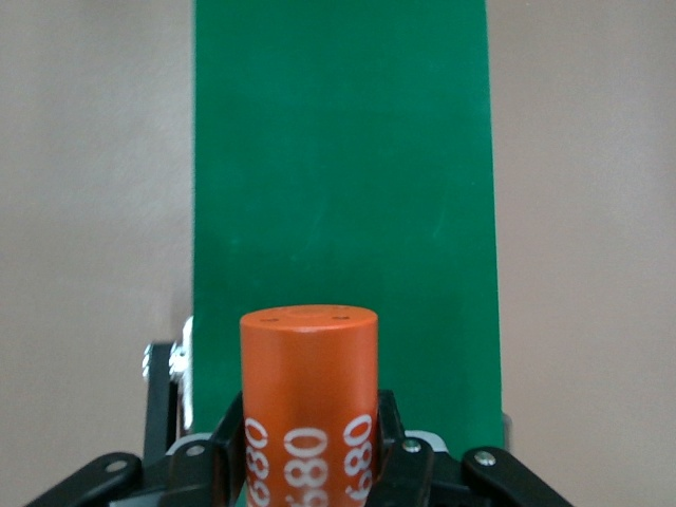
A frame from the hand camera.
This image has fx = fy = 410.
Question: From the camera's point of view, is the orange cylinder at 306,407 or the spot at pixel 118,266 farther away?
Answer: the spot at pixel 118,266

Question: hey which is further back, the spot at pixel 316,376 or the spot at pixel 450,271
Answer: the spot at pixel 450,271

Question: What's the distance from my viewpoint to the spot at pixel 269,59? Round it.
Answer: 19 cm

Question: Check whether the distance from the camera to the spot at pixel 111,190 exceeds 10 cm.
Answer: yes

Question: In terms of distance from the camera, does the spot at pixel 25,162 exceed the spot at pixel 512,203?
Answer: no

Question: If you measured straight from the orange cylinder at 306,407 to the spot at pixel 512,203 with a ruler, what would you get? Round it.
Answer: 24 cm

